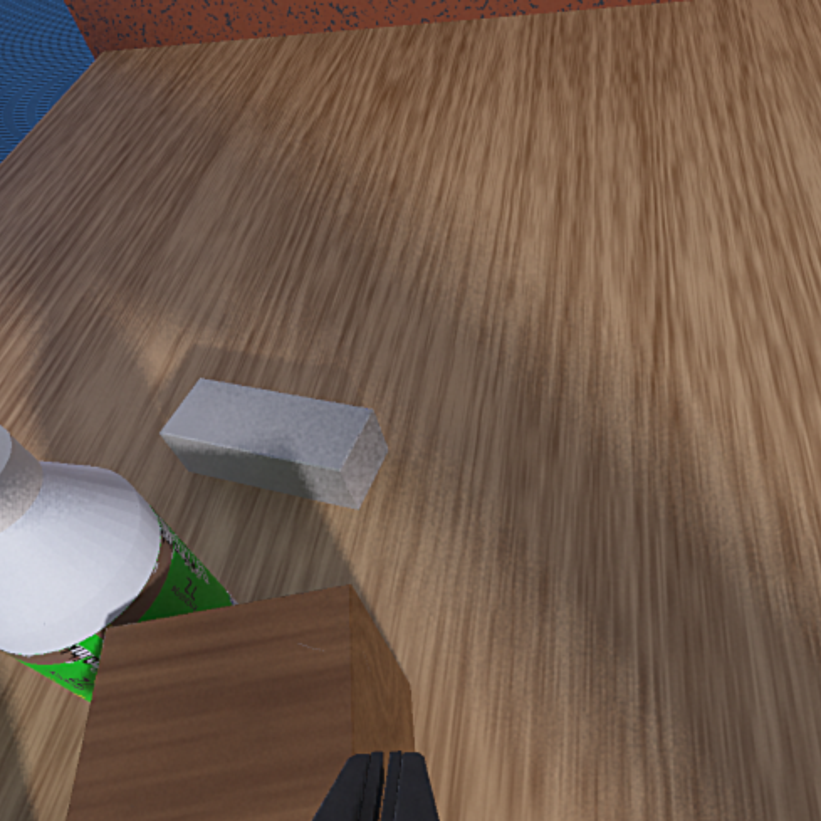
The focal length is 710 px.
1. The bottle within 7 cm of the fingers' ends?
nope
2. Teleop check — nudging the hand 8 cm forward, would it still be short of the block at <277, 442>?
yep
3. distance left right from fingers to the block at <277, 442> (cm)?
left by 6
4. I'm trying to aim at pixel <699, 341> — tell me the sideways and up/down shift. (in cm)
right by 13, then up by 7
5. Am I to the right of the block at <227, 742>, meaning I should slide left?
yep
